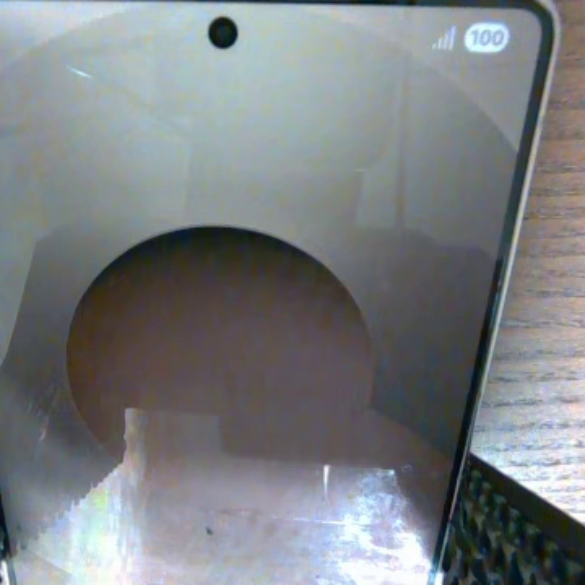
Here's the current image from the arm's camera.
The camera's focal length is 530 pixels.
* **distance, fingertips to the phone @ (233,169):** 57 mm
